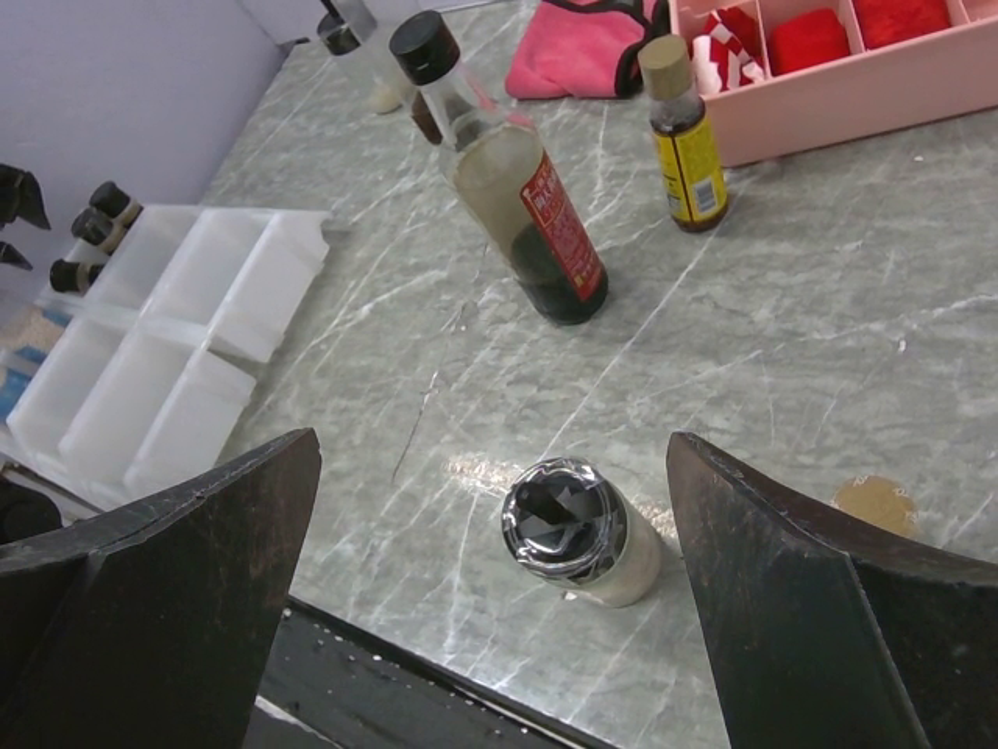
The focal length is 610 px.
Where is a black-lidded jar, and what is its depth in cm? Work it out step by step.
Location: (573, 531)
Opposite edges: (541, 576), (621, 495)
Apparent span = √((621 − 541)² + (576 − 495)²) = 114 px
Actual span ≈ 5.7 cm
Distance from the camera = focal length × actual span / apparent span = 610 × 5.7 / 114 = 30.5 cm
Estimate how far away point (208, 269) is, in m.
0.65
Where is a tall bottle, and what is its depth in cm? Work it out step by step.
Location: (501, 172)
Opposite edges: (458, 196), (540, 141)
Apparent span = √((540 − 458)² + (196 − 141)²) = 99 px
Actual span ≈ 5.9 cm
Distance from the camera = focal length × actual span / apparent span = 610 × 5.9 / 99 = 36.4 cm
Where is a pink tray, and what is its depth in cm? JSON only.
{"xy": [937, 77], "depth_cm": 40.4}
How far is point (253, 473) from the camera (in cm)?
11.4
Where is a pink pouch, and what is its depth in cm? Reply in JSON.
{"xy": [580, 46], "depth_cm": 61.9}
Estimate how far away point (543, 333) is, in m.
0.50
